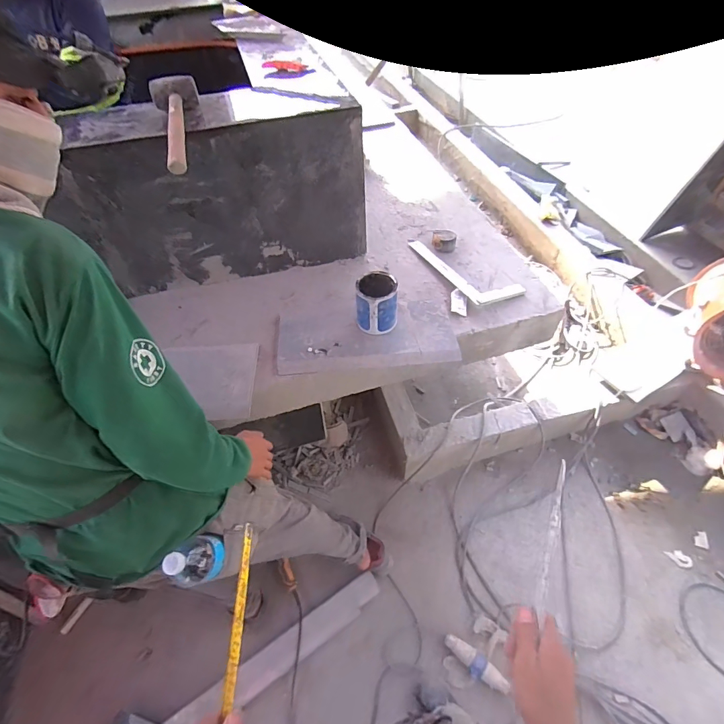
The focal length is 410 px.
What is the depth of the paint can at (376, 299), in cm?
100.6
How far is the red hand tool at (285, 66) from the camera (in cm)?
114.3
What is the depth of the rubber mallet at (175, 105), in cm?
87.5
